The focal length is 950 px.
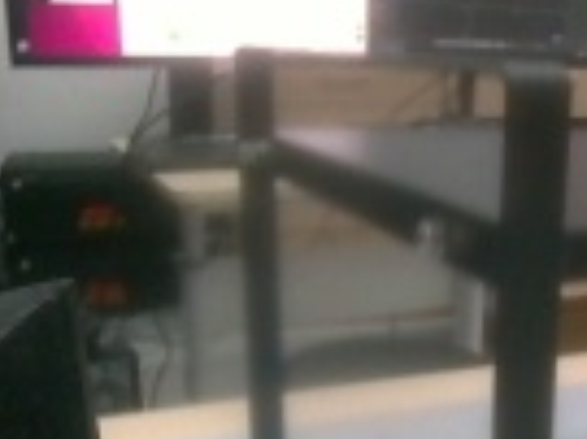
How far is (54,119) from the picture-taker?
3101mm

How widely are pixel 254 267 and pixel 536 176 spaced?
8.39 inches

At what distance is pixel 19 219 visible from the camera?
9.182 feet

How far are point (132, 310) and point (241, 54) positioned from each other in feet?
8.51

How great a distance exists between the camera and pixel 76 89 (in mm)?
3097

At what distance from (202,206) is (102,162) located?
5.231 ft

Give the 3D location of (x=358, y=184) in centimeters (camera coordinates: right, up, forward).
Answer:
(1.9, 0.9, 26.0)

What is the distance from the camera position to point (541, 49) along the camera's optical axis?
1.84m

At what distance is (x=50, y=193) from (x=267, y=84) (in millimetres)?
2520

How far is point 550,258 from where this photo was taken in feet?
0.61

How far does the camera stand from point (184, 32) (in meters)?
1.67

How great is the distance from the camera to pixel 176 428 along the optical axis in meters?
0.46

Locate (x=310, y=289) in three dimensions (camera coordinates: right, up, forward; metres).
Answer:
(0.007, -0.025, 0.344)

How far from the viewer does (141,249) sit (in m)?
2.87

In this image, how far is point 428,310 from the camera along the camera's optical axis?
269 millimetres

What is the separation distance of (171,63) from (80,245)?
127.9 centimetres

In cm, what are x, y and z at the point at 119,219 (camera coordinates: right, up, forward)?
(-48.2, -0.6, 284.3)

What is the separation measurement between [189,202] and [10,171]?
163.8cm
